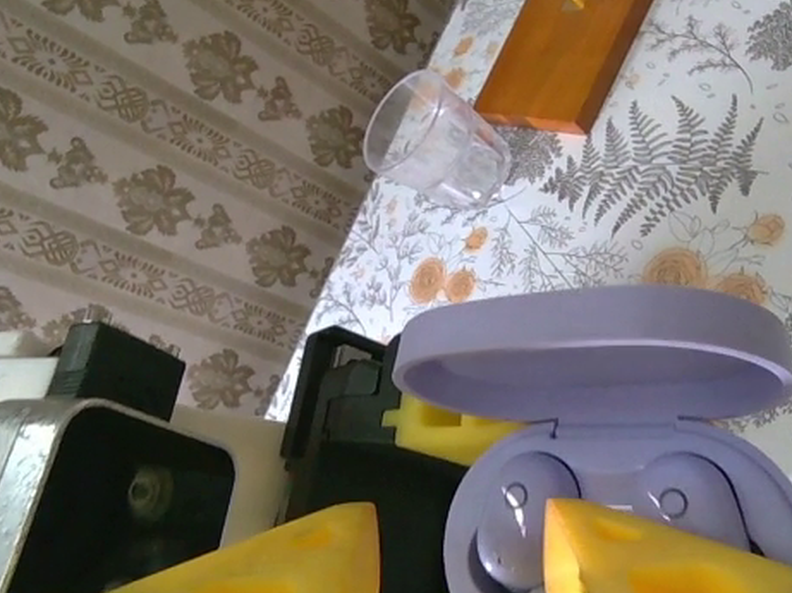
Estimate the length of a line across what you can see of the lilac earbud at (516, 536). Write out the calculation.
Actual size ≈ 2.2 cm
Endpoints: (497, 582), (551, 455)
Apparent size = √((551 - 497)² + (582 - 455)²) = 138 px
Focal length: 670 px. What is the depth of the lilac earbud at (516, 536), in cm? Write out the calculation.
Distance = focal length · actual size / apparent size = 670 · 2.2 / 138 = 10.7 cm
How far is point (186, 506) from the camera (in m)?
0.119
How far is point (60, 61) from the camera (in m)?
0.555
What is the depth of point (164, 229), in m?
0.633
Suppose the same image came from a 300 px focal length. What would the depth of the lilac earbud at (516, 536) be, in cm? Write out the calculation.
Distance = focal length · actual size / apparent size = 300 · 2.2 / 138 = 4.8 cm
